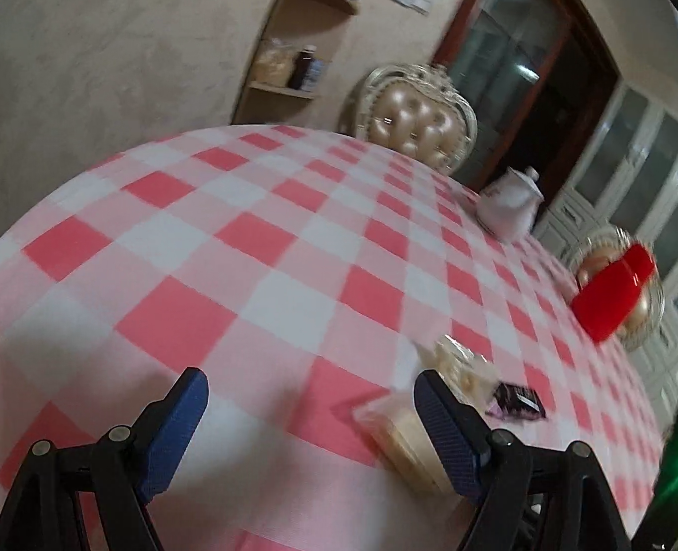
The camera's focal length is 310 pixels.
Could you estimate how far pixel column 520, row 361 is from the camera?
approximately 282mm
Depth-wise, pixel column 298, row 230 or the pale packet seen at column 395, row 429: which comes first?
the pale packet seen at column 395, row 429
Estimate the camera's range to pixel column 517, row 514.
approximately 43mm
